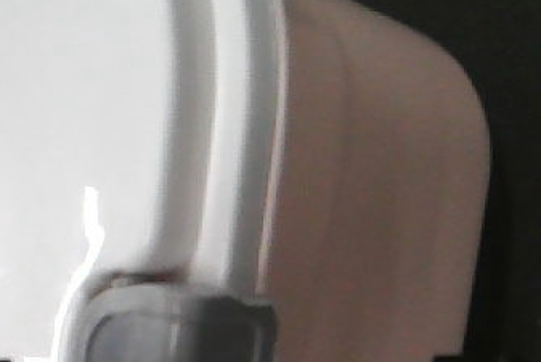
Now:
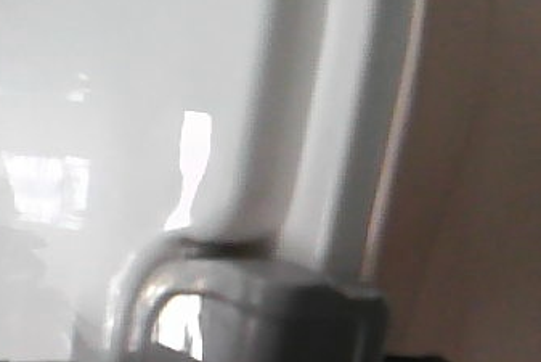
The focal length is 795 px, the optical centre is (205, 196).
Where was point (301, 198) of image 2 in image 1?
[206, 234]
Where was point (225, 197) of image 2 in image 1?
[148, 236]
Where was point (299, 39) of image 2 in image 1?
[198, 113]
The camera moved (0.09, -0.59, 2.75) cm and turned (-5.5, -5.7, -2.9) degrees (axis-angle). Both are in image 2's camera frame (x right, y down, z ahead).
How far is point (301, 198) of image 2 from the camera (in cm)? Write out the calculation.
Match in image 1: (206, 234)
Lens distortion: small
With the camera's turn undone = (206, 234) rotated by (5.5, 5.7, 2.9) degrees = (285, 160)
Disparity in y = 160 - 198 = -38 px
Pixels from centre = 160 - 196 = -36 px
Depth = (focal length × move down - pixels from centre × move ahead) / disparity = (795 × (-0.59) - (-36) × 2.75) / (-38) = (-469.05 - (-99)) / (-38) = -370.05 / (-38) = 9.7 cm
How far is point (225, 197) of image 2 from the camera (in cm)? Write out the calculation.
Match in image 1: (148, 236)
Lens distortion: small
With the camera's turn undone = (148, 236) rotated by (5.5, 5.7, 2.9) degrees = (227, 159)
Disparity in y = 159 - 197 = -38 px
Pixels from centre = 159 - 196 = -37 px
Depth = (focal length × move down - pixels from centre × move ahead) / disparity = (795 × (-0.59) - (-37) × 2.75) / (-38) = (-469.05 - (-101.75)) / (-38) = -367.3 / (-38) = 9.7 cm
